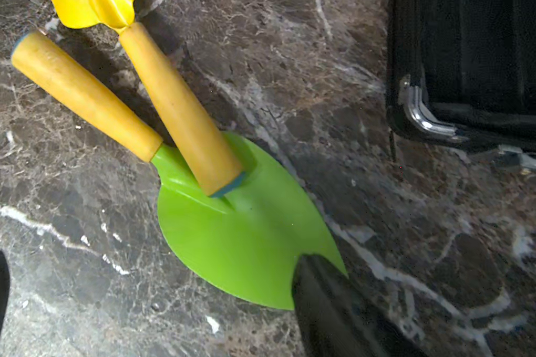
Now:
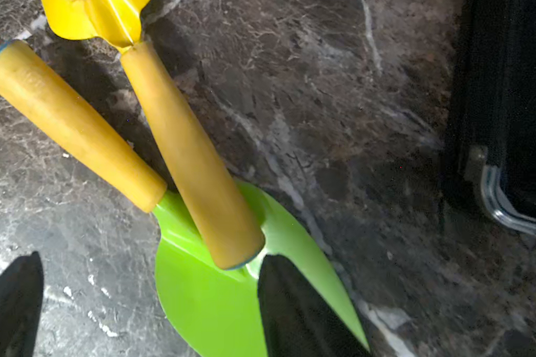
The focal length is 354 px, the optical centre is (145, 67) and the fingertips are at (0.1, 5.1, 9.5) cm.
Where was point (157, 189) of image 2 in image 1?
[155, 141]
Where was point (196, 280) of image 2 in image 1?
[194, 216]
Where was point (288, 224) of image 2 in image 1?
[268, 164]
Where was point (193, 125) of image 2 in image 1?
[181, 84]
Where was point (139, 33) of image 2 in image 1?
[133, 18]
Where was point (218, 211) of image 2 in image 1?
[205, 148]
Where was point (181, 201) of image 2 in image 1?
[176, 149]
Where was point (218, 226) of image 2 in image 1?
[205, 160]
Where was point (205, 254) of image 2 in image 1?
[200, 195]
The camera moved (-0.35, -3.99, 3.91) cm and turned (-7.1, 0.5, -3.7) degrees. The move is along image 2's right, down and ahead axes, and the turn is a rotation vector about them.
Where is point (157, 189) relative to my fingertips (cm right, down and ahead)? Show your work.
Match in image 1: (155, 141)
Lens distortion: small
Without the rotation = (155, 141) rotated by (7.1, -0.5, 3.7) degrees = (148, 97)
Shift in y = 97 − 189 = -92 px
Pixels from centre = 97 − 67 = 30 px
Depth = (focal length × move down − pixels from centre × move ahead) ÷ shift = (354 × (-3.99) − 30 × 3.91) ÷ (-92) = (-1412.46 − 117.3) ÷ (-92) = -1529.76 ÷ (-92) = 16.6 cm
Right of the camera ≈ 0.6 cm
Down from the camera ≈ 5.3 cm
Offset = (right, down, depth) − fingertips = (0.6, 5.3, 16.6) − (0.1, 5.1, 9.5) = (0.5, 0.2, 7.1) cm
Between the fingers? no
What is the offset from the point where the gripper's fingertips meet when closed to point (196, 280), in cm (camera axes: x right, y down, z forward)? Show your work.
Match in image 1: (194, 216)
Lens distortion: small
Without the rotation = (194, 216) rotated by (7.1, -0.5, 3.7) degrees = (181, 169)
Shift in y = 169 − 280 = -111 px
Pixels from centre = 169 − 67 = 102 px
Depth = (focal length × move down − pixels from centre × move ahead) ÷ shift = (354 × (-3.99) − 102 × 3.91) ÷ (-111) = (-1412.46 − 398.82) ÷ (-111) = -1811.28 ÷ (-111) = 16.3 cm
Right of the camera ≈ 2.3 cm
Down from the camera ≈ 9.1 cm
Offset = (right, down, depth) − fingertips = (2.3, 9.1, 16.3) − (0.1, 5.1, 9.5) = (2.2, 4.0, 6.8) cm
Between the fingers? no
